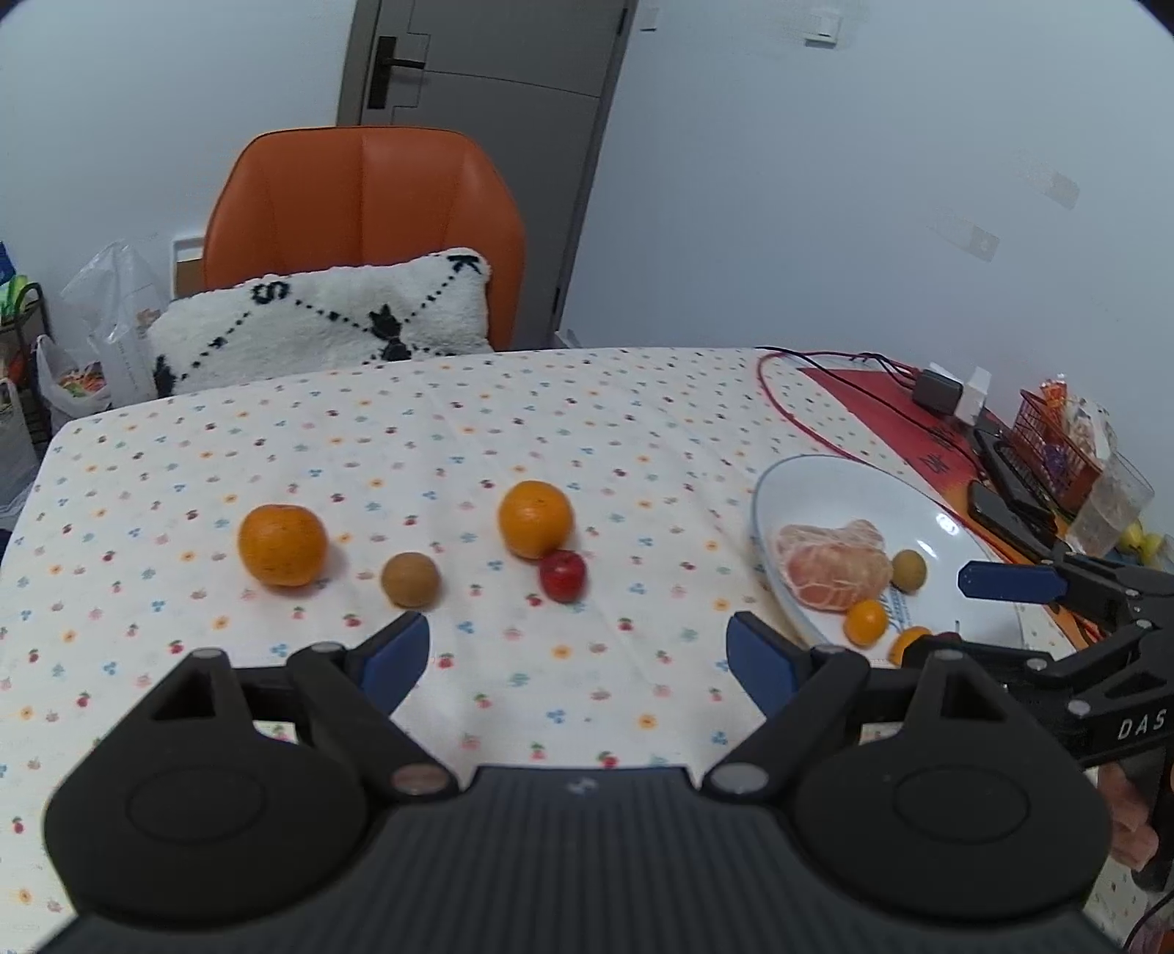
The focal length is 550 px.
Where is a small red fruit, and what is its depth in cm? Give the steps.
Location: (560, 571)
Edges: (562, 550), (562, 602)
Size in the image = 602 - 550 = 52 px
Real size ≈ 2.5 cm
Distance = focal length × real size / size in the image = 550 × 2.5 / 52 = 26.4 cm
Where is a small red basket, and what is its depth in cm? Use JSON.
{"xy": [1041, 442], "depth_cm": 58.6}
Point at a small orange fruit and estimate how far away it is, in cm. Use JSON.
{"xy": [866, 621], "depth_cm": 26.2}
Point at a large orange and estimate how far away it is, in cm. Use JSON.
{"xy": [279, 541], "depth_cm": 21.1}
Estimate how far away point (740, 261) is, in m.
1.235
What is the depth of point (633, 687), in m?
0.234
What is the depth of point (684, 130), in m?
1.291
